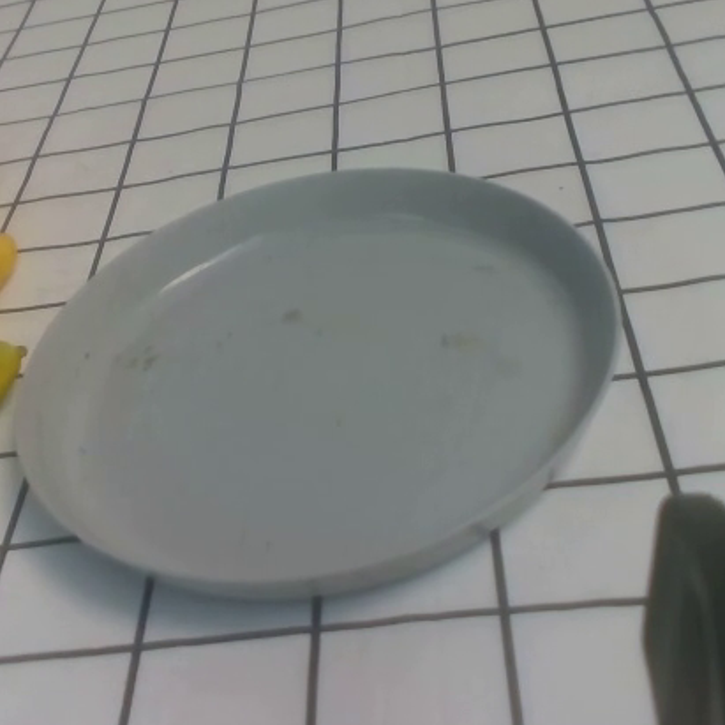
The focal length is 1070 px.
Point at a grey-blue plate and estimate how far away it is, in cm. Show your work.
Pixel: (341, 369)
Opposite edges: (18, 445), (617, 326)
Apparent size = sqrt((617 - 18)^2 + (445 - 326)^2) = 611 px
Actual size: about 19.0 cm
Distance = focal length * actual size / apparent size = 1070 * 19.0 / 611 = 33.3 cm
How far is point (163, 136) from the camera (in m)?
0.506
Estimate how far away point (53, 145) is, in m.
0.523
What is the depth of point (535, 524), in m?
0.298
